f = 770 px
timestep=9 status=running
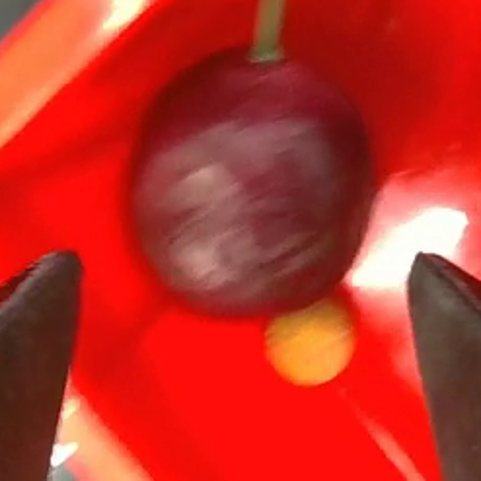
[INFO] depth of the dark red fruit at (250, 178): 149 mm
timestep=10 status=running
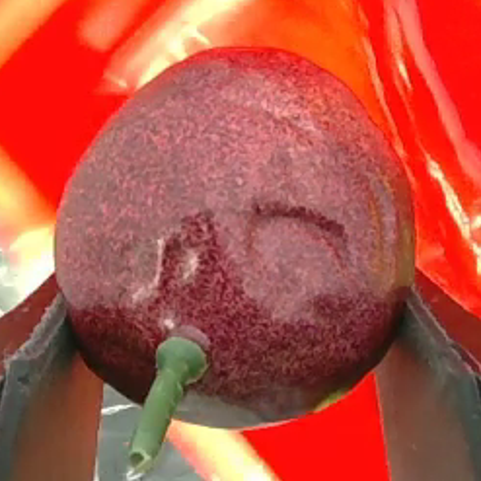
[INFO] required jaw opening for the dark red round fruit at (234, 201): 52 mm
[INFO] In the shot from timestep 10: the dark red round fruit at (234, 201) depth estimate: 101 mm
